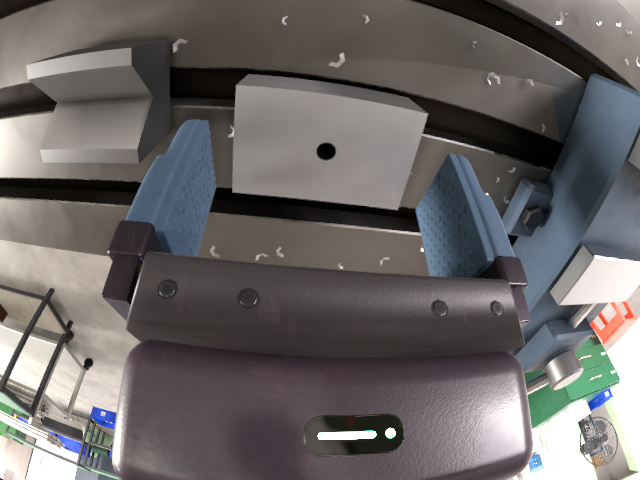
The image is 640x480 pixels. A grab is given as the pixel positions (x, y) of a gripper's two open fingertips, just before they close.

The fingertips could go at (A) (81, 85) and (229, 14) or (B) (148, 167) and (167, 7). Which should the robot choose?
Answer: B

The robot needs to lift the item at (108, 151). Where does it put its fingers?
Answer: [[132, 9], [142, 167]]

